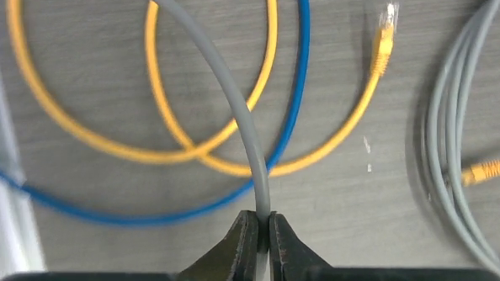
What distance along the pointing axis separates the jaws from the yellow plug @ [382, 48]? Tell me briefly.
The approach depth from the fingertips to the yellow plug @ [382, 48] is about 12.2 centimetres.
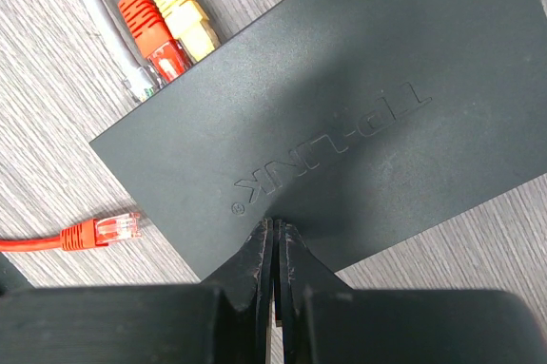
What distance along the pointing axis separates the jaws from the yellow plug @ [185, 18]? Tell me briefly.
The approach depth from the fingertips to the yellow plug @ [185, 18] is about 5.2 centimetres.
